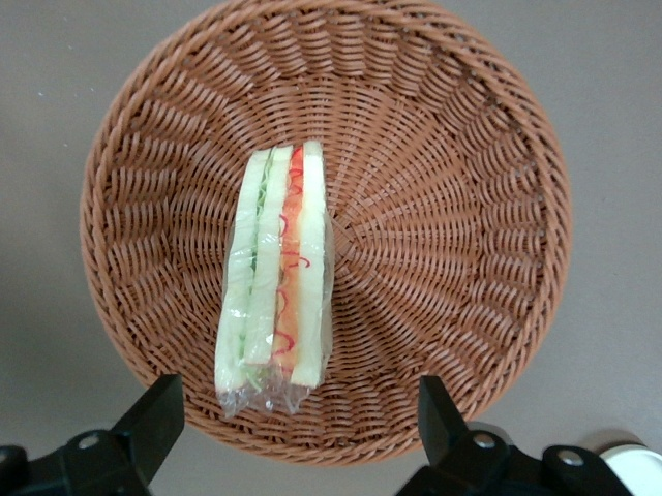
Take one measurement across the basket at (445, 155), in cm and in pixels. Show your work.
Actual span ≈ 29.0 cm
Edge pixels: (81, 232), (571, 232)
Span in pixels = 571 - 81 = 490 px
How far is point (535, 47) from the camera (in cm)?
26.7
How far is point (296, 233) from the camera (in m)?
0.202
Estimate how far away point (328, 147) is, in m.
0.265
